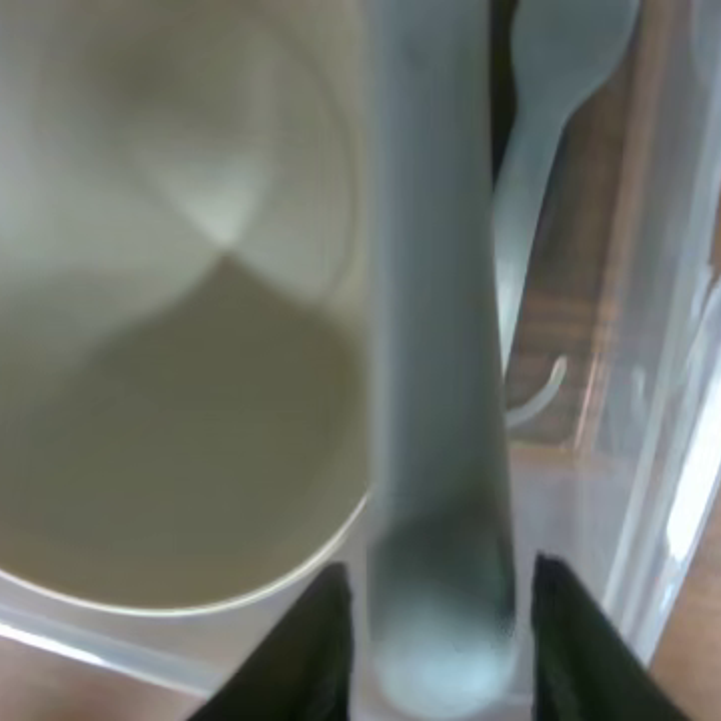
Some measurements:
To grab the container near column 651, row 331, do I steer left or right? right
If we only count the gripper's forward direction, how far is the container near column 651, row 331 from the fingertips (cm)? roughly 9.8 centimeters
